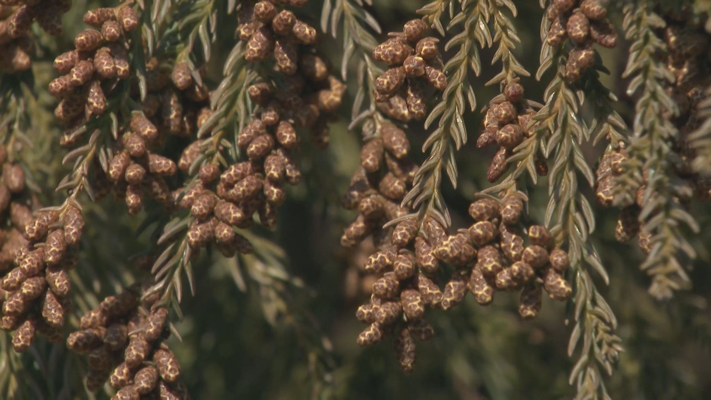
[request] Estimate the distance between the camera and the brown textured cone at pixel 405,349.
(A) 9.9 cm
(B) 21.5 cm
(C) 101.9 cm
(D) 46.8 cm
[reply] B
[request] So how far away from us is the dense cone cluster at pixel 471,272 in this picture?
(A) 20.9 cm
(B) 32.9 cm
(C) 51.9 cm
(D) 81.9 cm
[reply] A
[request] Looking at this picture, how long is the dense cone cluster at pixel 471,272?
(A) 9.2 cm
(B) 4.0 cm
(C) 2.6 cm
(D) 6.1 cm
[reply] B
